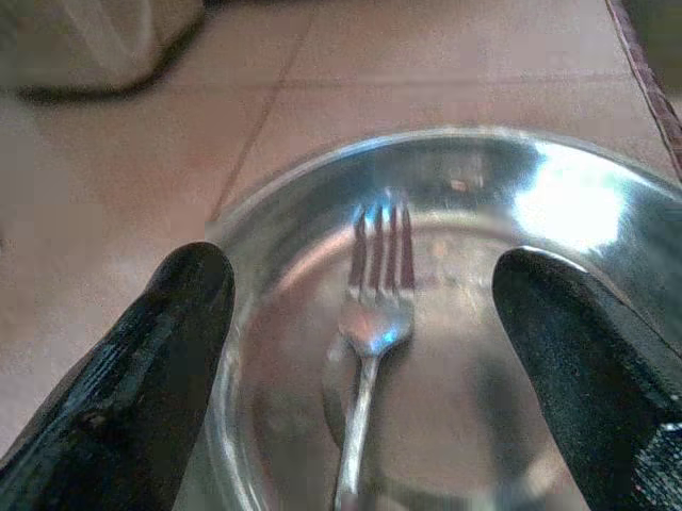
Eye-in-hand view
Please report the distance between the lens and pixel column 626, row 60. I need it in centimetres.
Around 22.3 cm.

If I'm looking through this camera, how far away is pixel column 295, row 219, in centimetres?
I'd say 17.3 cm.

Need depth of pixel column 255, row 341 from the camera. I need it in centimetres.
The camera is 14.8 cm from pixel column 255, row 341.

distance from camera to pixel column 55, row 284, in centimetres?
Roughly 18.5 cm from the viewpoint.

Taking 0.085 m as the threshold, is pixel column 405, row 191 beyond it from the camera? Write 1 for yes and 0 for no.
1

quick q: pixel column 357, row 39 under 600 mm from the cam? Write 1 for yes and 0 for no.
1

